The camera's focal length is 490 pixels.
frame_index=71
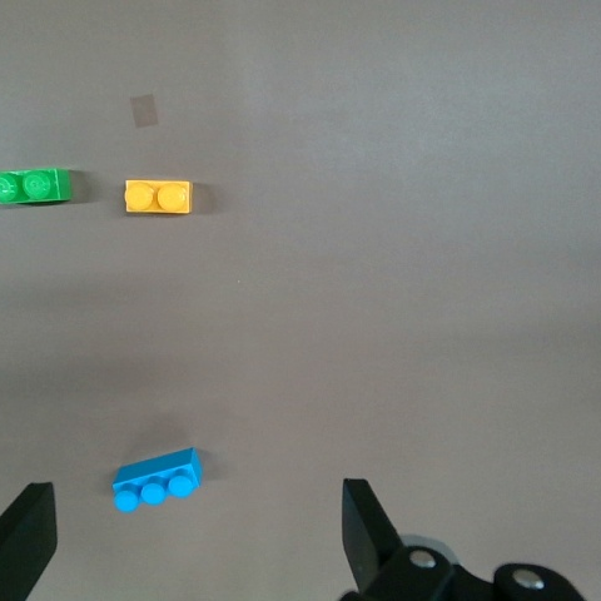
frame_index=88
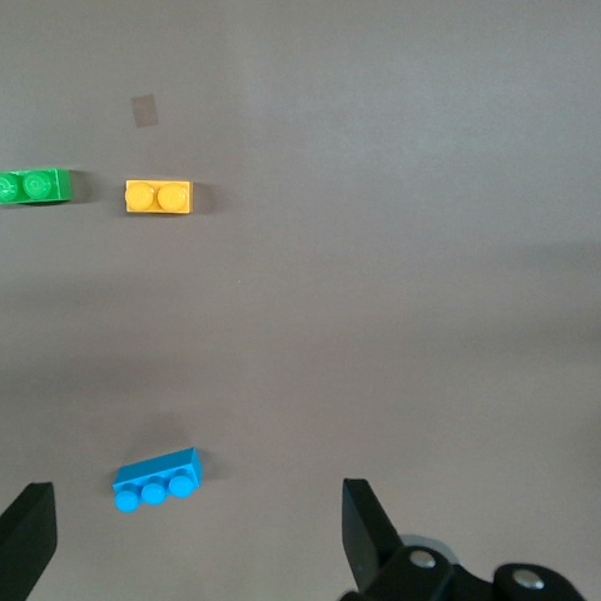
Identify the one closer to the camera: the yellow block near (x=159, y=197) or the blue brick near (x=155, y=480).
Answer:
yellow block
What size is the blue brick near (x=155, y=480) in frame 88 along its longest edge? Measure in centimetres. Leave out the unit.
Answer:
10.1
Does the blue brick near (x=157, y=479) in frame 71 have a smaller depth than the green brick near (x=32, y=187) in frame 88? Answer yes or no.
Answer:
no
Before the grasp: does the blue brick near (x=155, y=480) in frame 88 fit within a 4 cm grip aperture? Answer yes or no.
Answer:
no
